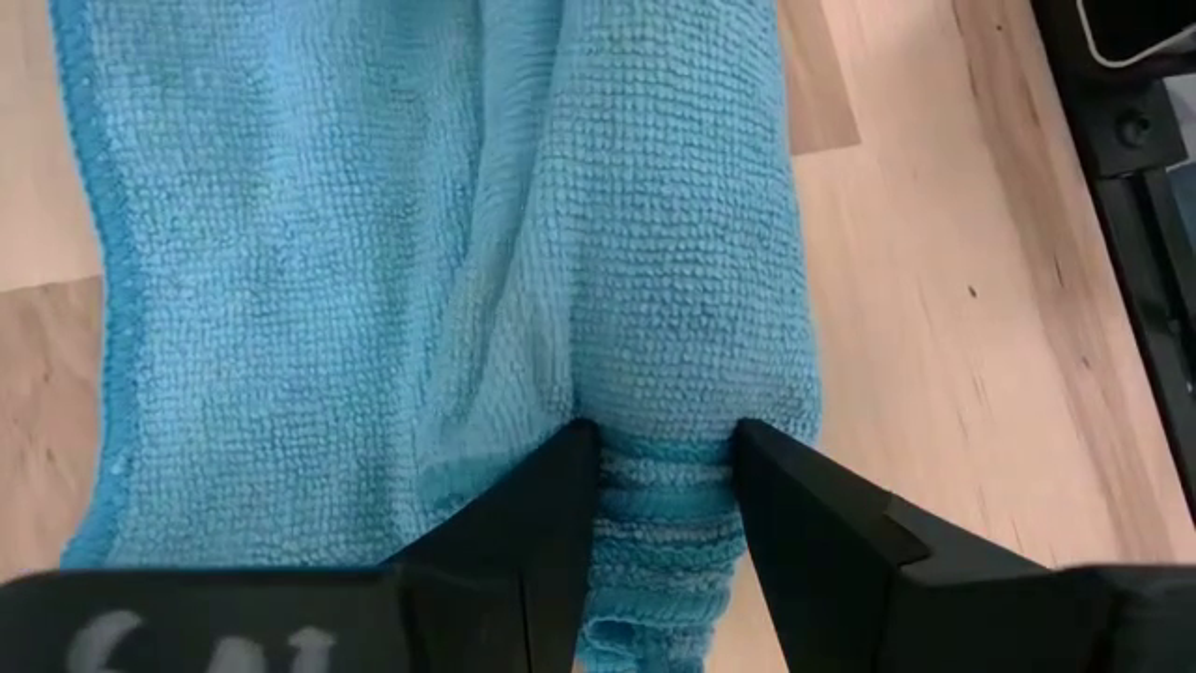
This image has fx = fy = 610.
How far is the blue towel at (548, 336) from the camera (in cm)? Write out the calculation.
Physical size ≈ 12.1 cm
Edges: (107, 336), (811, 336)
Size in pixels = 811 − 107 = 704 px
Depth = focal length × physical size / size in pixels = 610 × 12.1 / 704 = 10.5 cm
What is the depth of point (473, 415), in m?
0.10
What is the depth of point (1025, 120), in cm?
13.7
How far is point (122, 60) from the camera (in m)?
0.10
